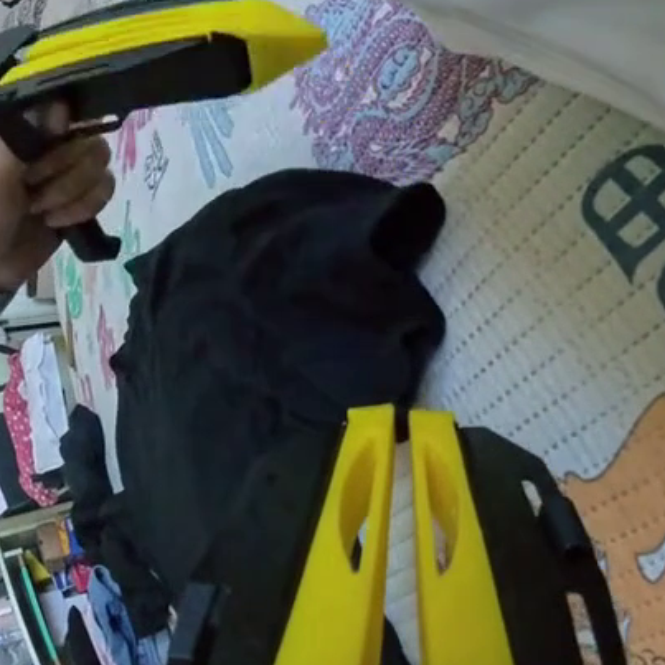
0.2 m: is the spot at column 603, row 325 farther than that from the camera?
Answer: No.
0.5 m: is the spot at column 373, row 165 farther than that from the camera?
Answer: No.
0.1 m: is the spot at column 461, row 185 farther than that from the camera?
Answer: Yes.
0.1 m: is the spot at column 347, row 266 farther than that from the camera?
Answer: Yes.
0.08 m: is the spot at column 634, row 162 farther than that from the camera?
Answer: Yes.
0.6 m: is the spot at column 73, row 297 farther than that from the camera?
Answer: Yes.
